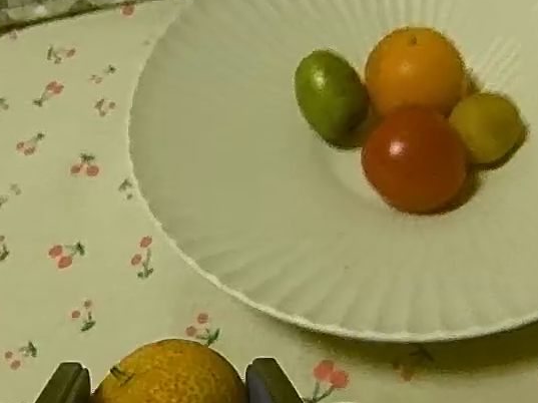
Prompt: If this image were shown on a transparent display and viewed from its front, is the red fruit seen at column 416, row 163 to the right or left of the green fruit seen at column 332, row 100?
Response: right

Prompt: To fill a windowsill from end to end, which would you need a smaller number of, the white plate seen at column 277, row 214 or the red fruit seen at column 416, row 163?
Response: the white plate

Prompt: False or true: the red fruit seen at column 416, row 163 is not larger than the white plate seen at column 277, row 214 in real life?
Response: true

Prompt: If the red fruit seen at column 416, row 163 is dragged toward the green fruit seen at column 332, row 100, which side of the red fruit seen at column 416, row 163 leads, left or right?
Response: left

